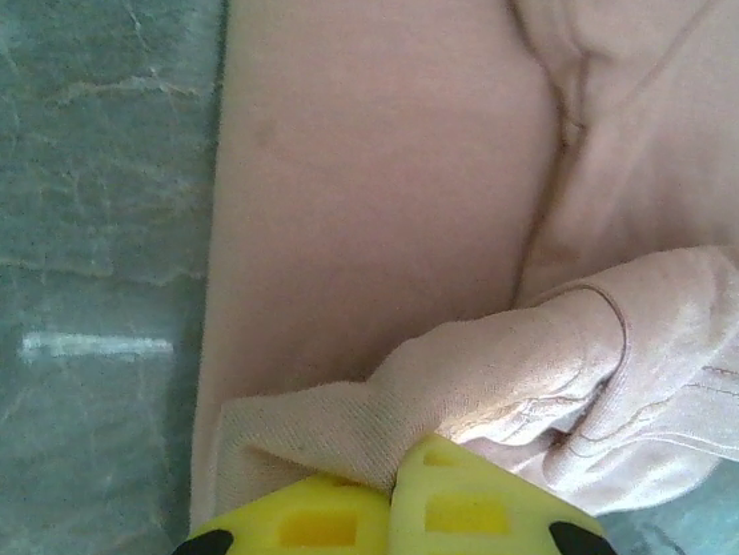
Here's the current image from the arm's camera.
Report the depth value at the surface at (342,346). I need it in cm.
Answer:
Approximately 14.5 cm.
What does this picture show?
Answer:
A yellow gripper is at a fold of pinkish-beige fabric lying on a grey-green marbled surface.
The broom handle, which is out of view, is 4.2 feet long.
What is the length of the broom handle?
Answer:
The broom handle is 4.2 feet long.
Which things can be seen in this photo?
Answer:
Pinkish-beige fabric, yellow gripper fingers, marbled surface
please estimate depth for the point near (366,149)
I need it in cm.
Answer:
The point near (366,149) sits about 12.6 cm away.
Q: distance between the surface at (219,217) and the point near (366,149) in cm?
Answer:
My estimate is 3.8 cm.
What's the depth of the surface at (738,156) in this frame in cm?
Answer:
Close to 16.8 cm.
